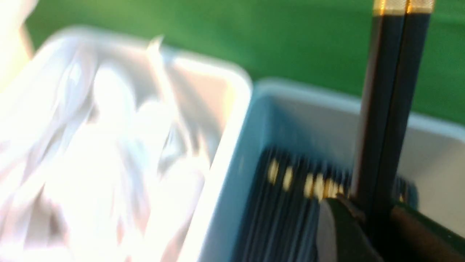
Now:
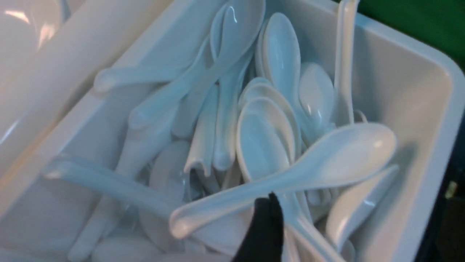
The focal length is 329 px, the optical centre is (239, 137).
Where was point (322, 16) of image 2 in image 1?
[142, 68]
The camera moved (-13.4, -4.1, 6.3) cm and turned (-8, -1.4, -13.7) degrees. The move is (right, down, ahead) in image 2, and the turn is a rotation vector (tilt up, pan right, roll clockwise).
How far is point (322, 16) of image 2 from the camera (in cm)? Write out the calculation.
In image 1: (142, 68)
Lens distortion: small
Corrected for the turn = (142, 68) rotated by (8, 1.4, 13.7) degrees = (172, -2)
Parallax in x = 172 - 322 = -150 px
Pixels from centre = 172 - 239 = -67 px
Depth = (focal length * move right - pixels from centre * move ahead) / parallax = (329 * (-13.4) - (-67) * 6.3) / (-150) = (-4408.6 - (-422.1)) / (-150) = -3986.5 / (-150) = 26.6 cm
